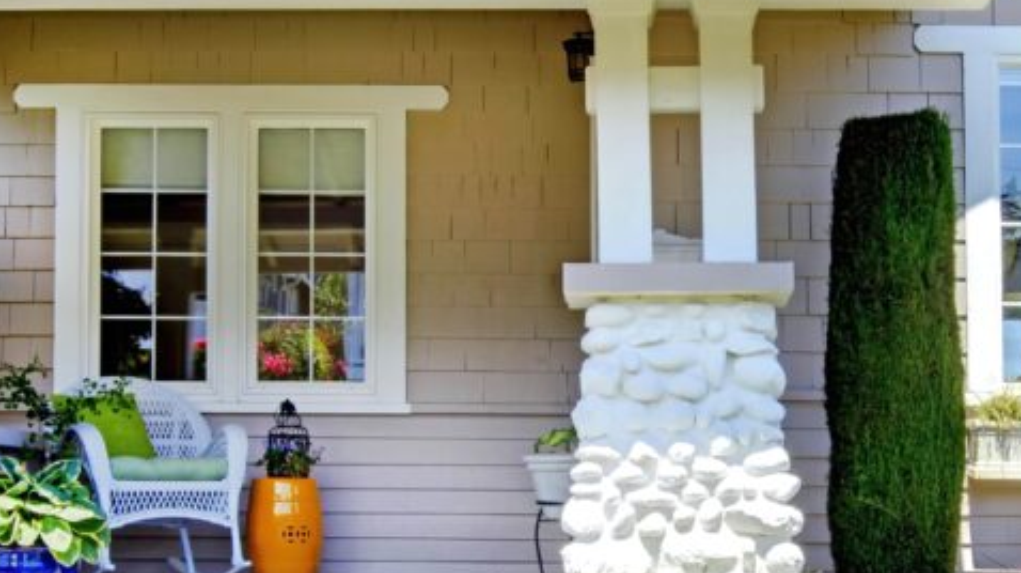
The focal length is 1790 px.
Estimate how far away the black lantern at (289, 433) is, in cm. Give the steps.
Opposite edges: (287, 399), (287, 478)
True size ≈ 33.3 cm
Apparent size = 478 - 399 = 79 px
Distance from the camera = focal length · true size / apparent size = 1790 · 33.3 / 79 = 754.5 cm
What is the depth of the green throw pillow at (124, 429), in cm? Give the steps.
Opposite edges: (86, 413), (155, 456)
True size ≈ 33.2 cm
Apparent size = √((155 - 86)² + (456 - 413)²) = 81 px
Distance from the camera = focal length · true size / apparent size = 1790 · 33.2 / 81 = 733.7 cm
